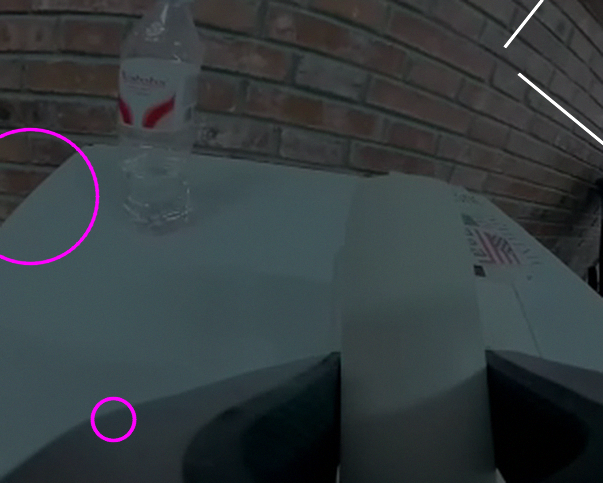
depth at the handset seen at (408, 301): 78 millimetres
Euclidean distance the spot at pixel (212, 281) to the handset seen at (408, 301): 214 millimetres
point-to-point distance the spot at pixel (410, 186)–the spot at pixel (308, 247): 225 millimetres
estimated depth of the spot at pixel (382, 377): 76 millimetres
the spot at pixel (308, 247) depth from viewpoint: 319 millimetres
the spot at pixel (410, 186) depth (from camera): 99 millimetres
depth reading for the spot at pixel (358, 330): 83 millimetres
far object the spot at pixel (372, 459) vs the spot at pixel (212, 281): the spot at pixel (212, 281)
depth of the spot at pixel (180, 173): 274 millimetres
